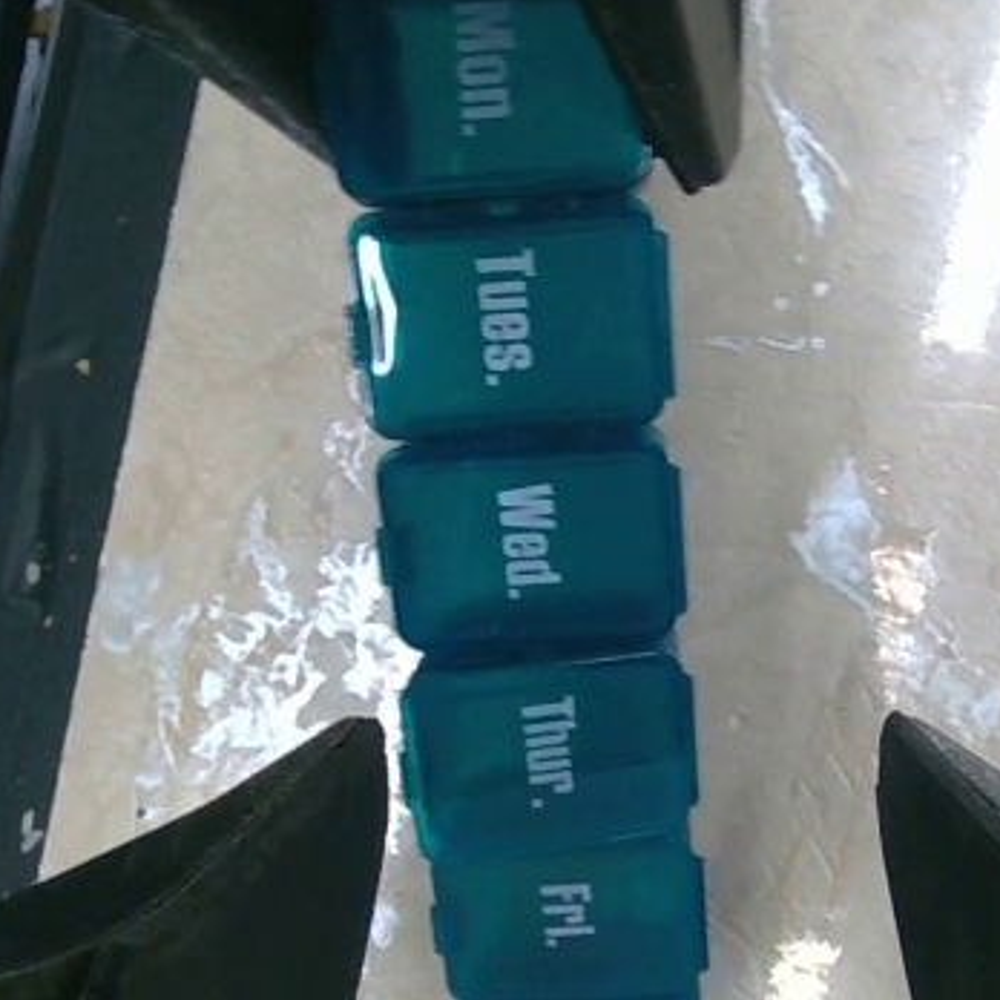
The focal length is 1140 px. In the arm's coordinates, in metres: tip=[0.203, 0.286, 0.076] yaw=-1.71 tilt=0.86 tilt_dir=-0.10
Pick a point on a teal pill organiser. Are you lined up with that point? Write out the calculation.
Teal pill organiser: pixel (524, 314)
Going straight down, the gripper lands at: (630, 740)
Offset right in the picture ≈ -0.012 m
Offset up in the picture ≈ 0.054 m
Picture right, in the arm's axes = (cos(yaw), sin(yaw)) = (cos(-1.71), sin(-1.71)) = (-0.139, -0.990)
Picture up, in the arm's axes = (-sin(yaw), cos(yaw)) = (0.990, -0.139)
Move = offset right × picture right + offset up × picture up = -0.012 × (-0.139, -0.990) + 0.054 × (0.990, -0.139) = (0.055, 0.004) m
Goal = tip + move = (0.203, 0.286) + (0.055, 0.004) = (0.258, 0.290) m
Distance to move = √(0.055² + 0.004²) = 0.055 m
Lined up (within 0.02 m)? 0.055 ≥ 0.02, so no
